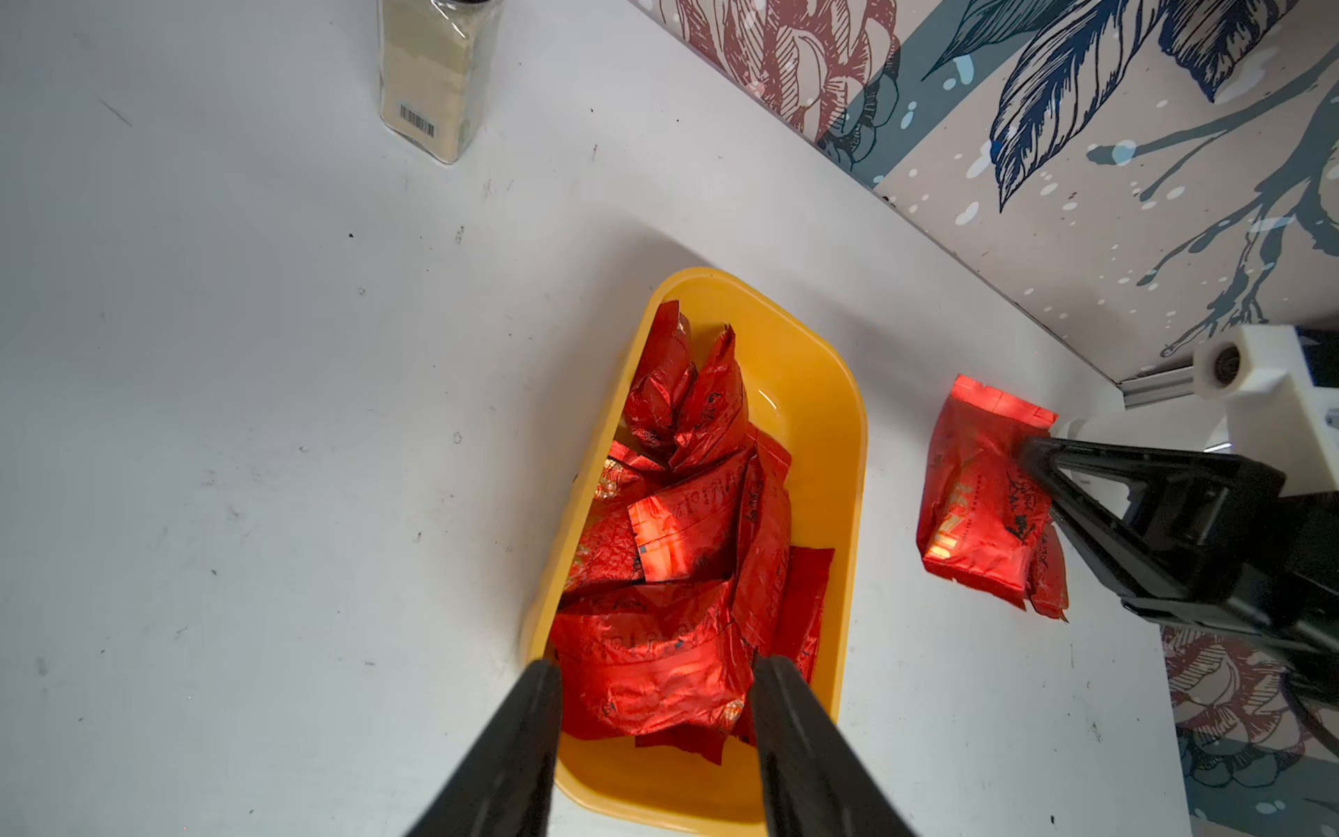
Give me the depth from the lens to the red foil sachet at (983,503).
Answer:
0.224m
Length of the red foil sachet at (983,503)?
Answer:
0.095m
